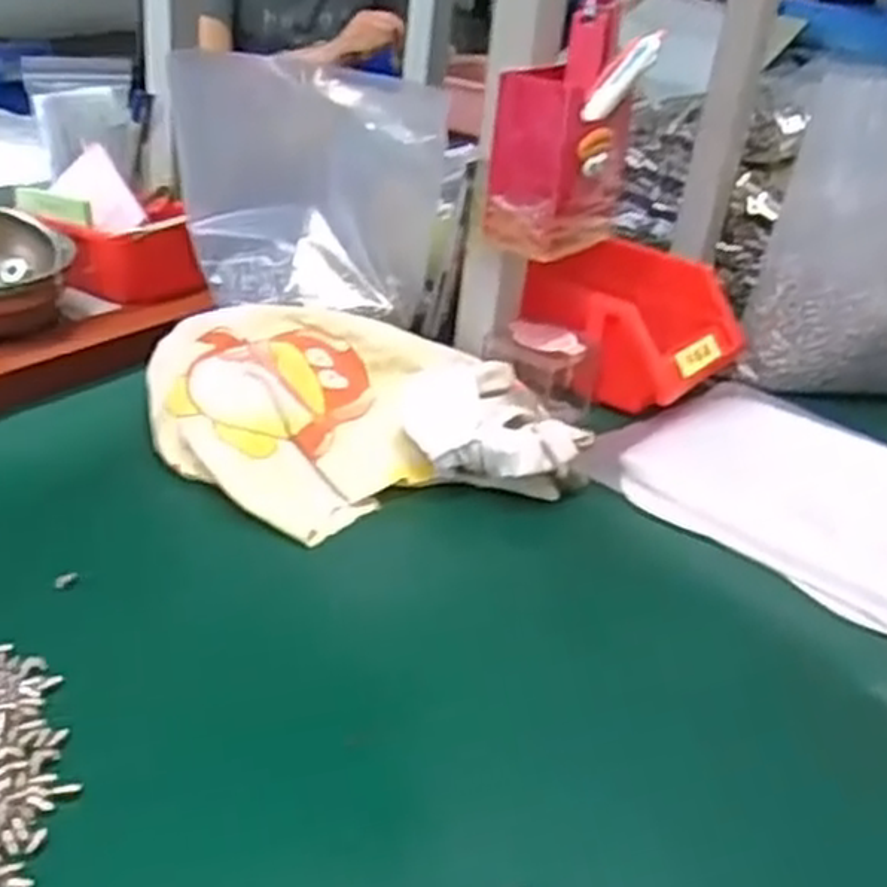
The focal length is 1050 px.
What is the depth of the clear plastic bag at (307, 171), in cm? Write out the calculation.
Endpoints: (307, 62), (307, 304)
Actual span ~ 15.5 cm
Span in pixels = 304 - 62 = 242 px
Distance = focal length * actual span / span in pixels = 1050 * 15.5 / 242 = 67.3 cm
